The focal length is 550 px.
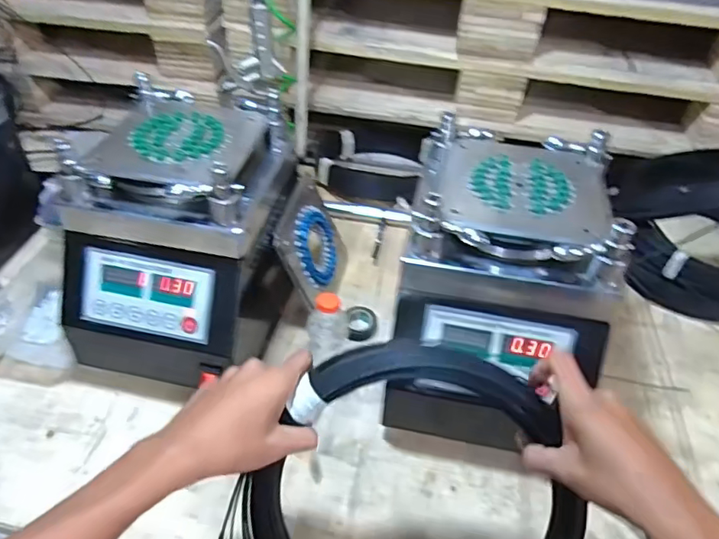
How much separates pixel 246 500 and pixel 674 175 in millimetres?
800

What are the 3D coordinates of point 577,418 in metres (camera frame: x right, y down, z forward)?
(0.166, 0.114, 0.422)

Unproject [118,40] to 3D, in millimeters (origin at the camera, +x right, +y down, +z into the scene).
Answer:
(-586, -559, 1347)

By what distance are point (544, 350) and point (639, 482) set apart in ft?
0.650

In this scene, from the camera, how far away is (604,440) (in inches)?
15.99

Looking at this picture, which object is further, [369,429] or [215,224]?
[369,429]

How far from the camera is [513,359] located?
574mm

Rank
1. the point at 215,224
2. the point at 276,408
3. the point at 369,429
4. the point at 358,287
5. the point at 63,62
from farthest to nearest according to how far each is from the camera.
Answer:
the point at 63,62, the point at 358,287, the point at 369,429, the point at 215,224, the point at 276,408

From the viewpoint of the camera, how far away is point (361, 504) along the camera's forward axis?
619 mm

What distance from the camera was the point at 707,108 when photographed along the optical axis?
39.29 inches

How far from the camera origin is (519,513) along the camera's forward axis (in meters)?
0.618

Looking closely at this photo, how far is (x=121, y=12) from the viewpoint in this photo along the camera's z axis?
4.099ft

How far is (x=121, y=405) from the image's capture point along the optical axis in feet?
2.309

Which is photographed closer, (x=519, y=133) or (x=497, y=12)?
(x=497, y=12)

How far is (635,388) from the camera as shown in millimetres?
737

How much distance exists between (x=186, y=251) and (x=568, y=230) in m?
0.406

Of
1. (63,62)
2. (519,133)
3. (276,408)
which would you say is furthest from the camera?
(63,62)

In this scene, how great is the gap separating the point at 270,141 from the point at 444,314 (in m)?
0.322

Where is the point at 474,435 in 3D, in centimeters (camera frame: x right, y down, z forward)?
(13.7, 19.8, 65.8)

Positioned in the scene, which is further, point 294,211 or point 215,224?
point 294,211

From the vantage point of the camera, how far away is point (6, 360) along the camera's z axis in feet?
2.424

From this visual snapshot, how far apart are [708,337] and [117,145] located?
840 millimetres

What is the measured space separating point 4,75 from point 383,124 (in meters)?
0.813
